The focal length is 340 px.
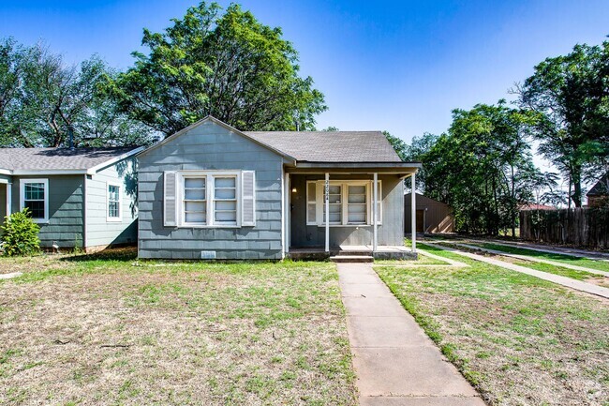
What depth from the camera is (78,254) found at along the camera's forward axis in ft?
36.9

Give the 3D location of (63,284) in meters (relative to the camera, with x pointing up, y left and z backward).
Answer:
(-1.64, 4.85, -6.84)

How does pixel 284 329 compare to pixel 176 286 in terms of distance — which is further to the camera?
pixel 176 286

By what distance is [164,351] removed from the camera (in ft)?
11.6

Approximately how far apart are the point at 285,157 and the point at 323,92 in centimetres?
1702

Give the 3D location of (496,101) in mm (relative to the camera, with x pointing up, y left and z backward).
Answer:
(6635, -12564, -22312)

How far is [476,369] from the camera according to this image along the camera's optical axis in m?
3.12

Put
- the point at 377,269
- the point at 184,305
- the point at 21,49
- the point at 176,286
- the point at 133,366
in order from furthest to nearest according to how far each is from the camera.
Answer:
the point at 21,49, the point at 377,269, the point at 176,286, the point at 184,305, the point at 133,366

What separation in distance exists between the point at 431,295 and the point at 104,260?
8.97m

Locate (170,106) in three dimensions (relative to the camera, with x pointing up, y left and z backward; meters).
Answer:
(5.77, 7.99, -20.36)

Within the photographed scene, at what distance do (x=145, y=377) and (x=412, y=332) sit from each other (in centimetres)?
298

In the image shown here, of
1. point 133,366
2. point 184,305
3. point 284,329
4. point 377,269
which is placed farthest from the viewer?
point 377,269

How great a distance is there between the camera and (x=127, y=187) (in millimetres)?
14273

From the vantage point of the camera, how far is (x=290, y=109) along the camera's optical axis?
22.4m

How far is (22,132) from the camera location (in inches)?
1032

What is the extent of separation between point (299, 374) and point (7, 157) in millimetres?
15721

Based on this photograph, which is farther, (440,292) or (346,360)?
(440,292)

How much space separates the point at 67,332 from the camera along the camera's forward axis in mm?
4137

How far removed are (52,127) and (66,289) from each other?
89.5ft

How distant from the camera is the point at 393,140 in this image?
43.2 metres

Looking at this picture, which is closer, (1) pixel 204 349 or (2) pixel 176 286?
(1) pixel 204 349

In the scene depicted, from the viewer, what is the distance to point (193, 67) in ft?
63.0

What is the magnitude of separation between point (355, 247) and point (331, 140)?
14.9ft
